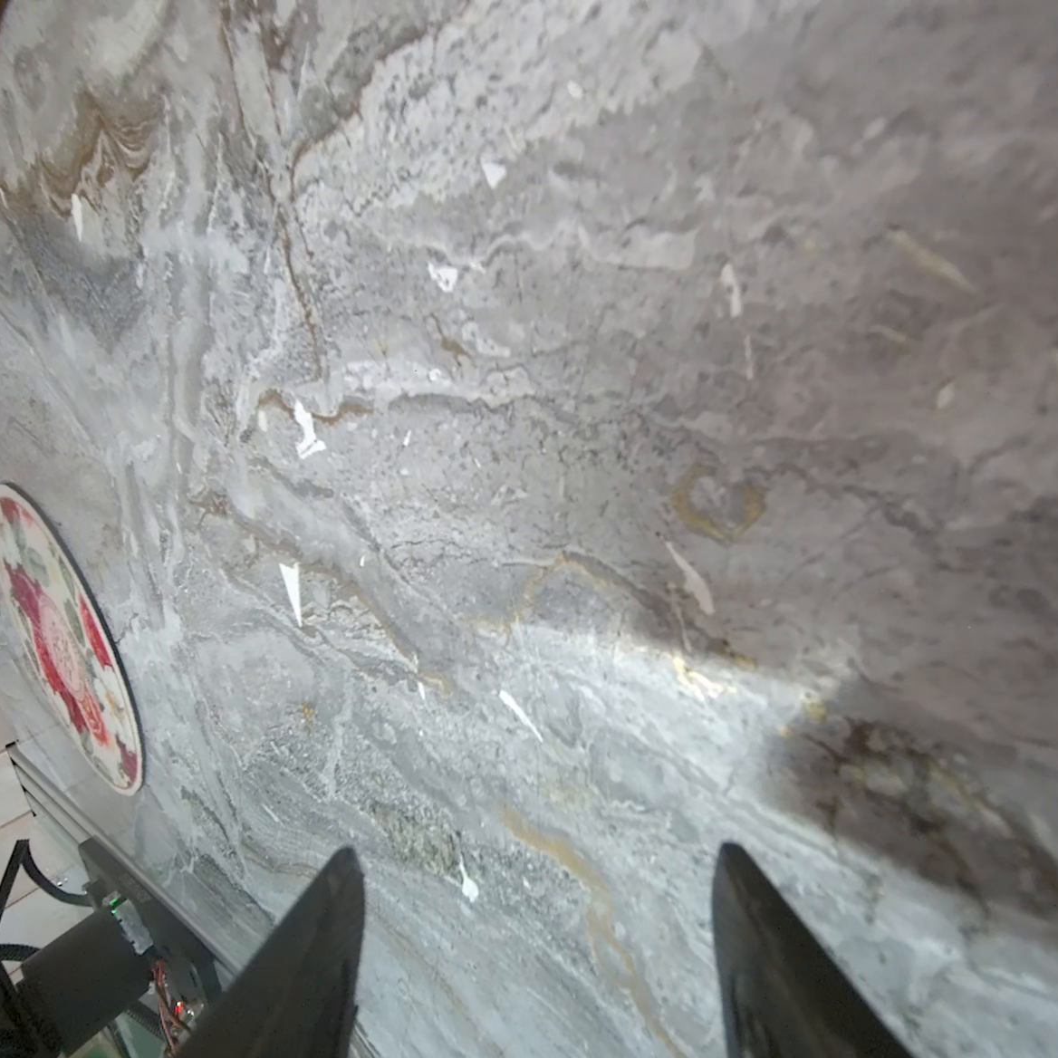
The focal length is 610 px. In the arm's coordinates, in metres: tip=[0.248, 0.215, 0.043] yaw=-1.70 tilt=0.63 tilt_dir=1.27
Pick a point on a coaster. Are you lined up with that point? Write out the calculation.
Coaster: pixel (62, 628)
Where the gripper would land if it went straight down: (647, 764)
Offset right in the picture ~ -0.357 m
Offset up in the picture ~ -0.084 m, after correcting for the viewing angle (in raw pixels, the point is above the landing spot)
Picture right, in the arm's axes = (cos(yaw), sin(yaw)) = (cos(-1.70), sin(-1.70)) = (-0.129, -0.992)
Picture up, in the arm's axes = (-sin(yaw), cos(yaw)) = (0.992, -0.129)
Move = offset right * picture right + offset up * picture up = -0.357 * (-0.129, -0.992) + (-0.084) * (0.992, -0.129) = (-0.037, 0.365) m
Goal = tip + move = (0.248, 0.215) + (-0.037, 0.365) = (0.211, 0.580) m
Distance to move = sqrt((-0.037)**2 + 0.365**2) = 0.367 m
Lined up (within 0.02 m)? 0.367 >= 0.02, so no
